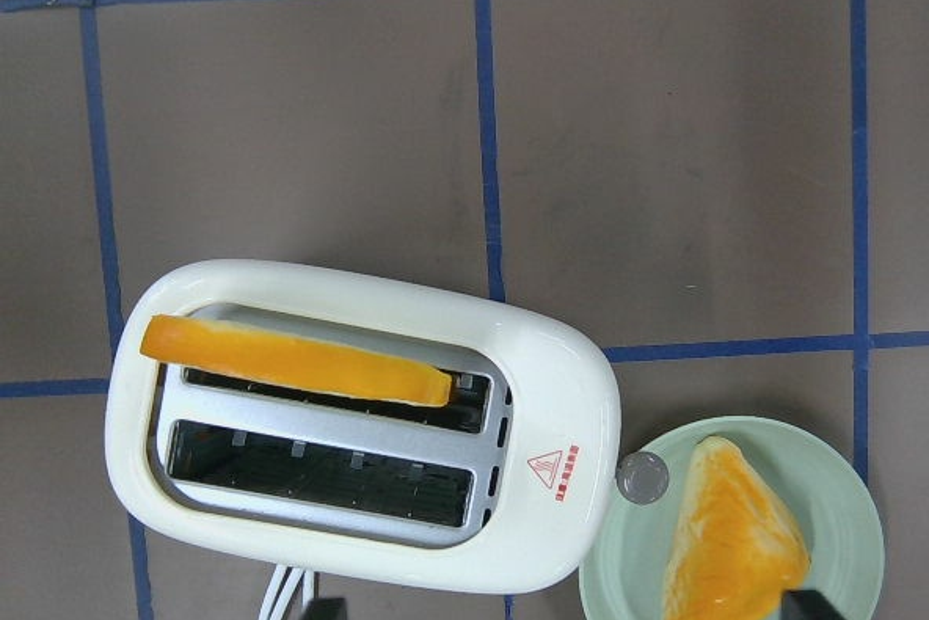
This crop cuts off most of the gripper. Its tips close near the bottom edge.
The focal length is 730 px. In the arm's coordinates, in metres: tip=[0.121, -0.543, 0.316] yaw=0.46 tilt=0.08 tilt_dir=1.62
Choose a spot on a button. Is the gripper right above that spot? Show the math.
Button: pixel (641, 481)
Spot straight below the gripper: (523, 466)
Error right in the picture ~ 0.054 m
Error up in the picture ~ -0.012 m
Picture right, in the arm's axes = (cos(yaw), sin(yaw)) = (cos(0.46), sin(0.46)) = (0.896, 0.444)
Picture up, in the arm's axes = (-sin(yaw), cos(yaw)) = (-0.444, 0.896)
Move = error right * picture right + error up * picture up = 0.054 * (0.896, 0.444) + (-0.012) * (-0.444, 0.896) = (0.054, 0.013) m
Target = tip + move = (0.121, -0.543) + (0.054, 0.013) = (0.175, -0.530) m
Length of the move = sqrt(0.054**2 + 0.013**2) = 0.056 m
Lined up (within 0.02 m)? 0.056 >= 0.02, so no
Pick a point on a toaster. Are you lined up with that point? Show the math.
Toaster: pixel (550, 380)
Spot straight below the gripper: (523, 466)
Error right in the picture ~ 0.011 m
Error up in the picture ~ 0.037 m
Picture right, in the arm's axes = (cos(yaw), sin(yaw)) = (cos(0.46), sin(0.46)) = (0.896, 0.444)
Picture up, in the arm's axes = (-sin(yaw), cos(yaw)) = (-0.444, 0.896)
Move = error right * picture right + error up * picture up = 0.011 * (0.896, 0.444) + 0.037 * (-0.444, 0.896) = (-0.007, 0.038) m
Target = tip + move = (0.121, -0.543) + (-0.007, 0.038) = (0.114, -0.505) m
Length of the move = sqrt((-0.007)**2 + 0.038**2) = 0.039 m
Lined up (within 0.02 m)? 0.039 >= 0.02, so no
